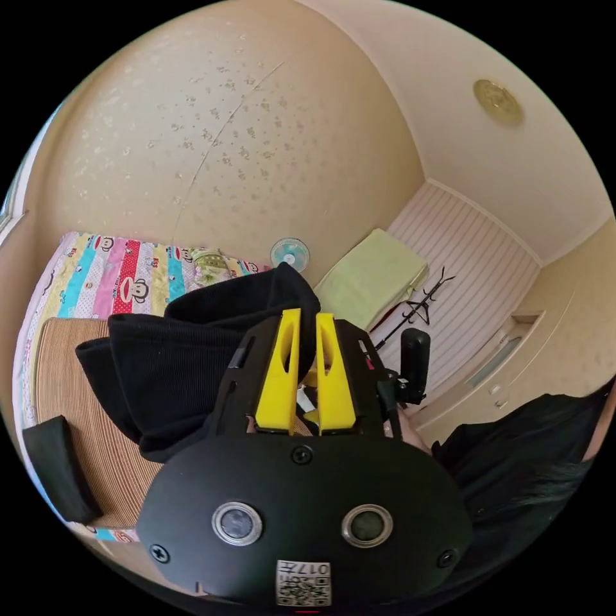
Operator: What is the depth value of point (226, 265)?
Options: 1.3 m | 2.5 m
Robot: 1.3 m
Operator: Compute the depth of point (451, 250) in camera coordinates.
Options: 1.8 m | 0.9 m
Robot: 1.8 m
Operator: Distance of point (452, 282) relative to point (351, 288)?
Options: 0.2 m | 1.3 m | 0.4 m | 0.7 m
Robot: 1.3 m
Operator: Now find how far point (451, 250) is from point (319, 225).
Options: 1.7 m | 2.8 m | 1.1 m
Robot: 1.7 m
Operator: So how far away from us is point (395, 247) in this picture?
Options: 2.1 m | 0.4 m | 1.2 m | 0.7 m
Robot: 2.1 m
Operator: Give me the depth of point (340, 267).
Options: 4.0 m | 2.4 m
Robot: 2.4 m
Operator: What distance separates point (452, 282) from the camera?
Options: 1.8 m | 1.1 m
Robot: 1.8 m
